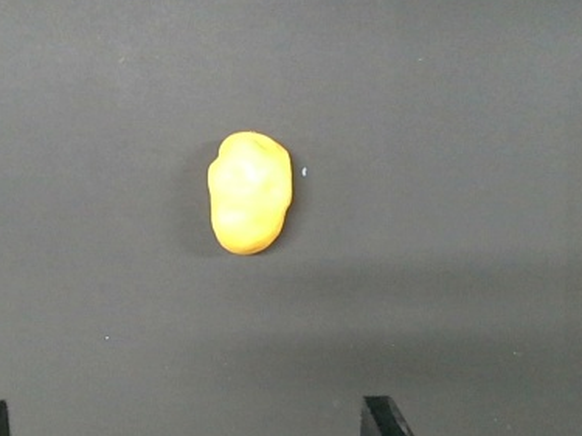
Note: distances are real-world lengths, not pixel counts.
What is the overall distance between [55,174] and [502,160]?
365mm

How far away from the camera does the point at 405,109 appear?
49.3 cm

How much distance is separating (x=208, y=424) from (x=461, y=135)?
323 mm

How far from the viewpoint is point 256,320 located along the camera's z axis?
51.0cm

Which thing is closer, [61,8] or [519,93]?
[61,8]

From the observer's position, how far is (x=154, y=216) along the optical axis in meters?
0.493

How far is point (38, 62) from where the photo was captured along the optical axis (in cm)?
46.8

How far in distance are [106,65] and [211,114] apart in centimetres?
9.4

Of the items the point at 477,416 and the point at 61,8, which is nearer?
the point at 61,8

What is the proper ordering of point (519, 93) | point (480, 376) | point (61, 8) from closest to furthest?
point (61, 8), point (519, 93), point (480, 376)

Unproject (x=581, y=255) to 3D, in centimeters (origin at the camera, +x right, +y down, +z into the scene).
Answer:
(23.5, 3.0, 51.7)

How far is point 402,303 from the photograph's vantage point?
20.28 inches

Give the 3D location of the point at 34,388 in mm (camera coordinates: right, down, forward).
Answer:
(-225, 150, 507)

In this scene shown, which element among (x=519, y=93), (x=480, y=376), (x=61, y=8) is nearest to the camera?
(x=61, y=8)

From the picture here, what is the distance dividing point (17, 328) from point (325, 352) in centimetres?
26.5

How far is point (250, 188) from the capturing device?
17.25 inches

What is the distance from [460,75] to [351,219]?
0.468ft

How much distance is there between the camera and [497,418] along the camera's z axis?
0.534m

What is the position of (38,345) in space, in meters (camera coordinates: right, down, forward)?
(-0.220, 0.111, 0.502)

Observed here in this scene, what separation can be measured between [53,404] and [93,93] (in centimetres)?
27.2

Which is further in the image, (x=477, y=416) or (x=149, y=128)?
(x=477, y=416)

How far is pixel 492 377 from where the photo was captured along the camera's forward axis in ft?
1.734

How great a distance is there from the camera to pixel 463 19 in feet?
1.591
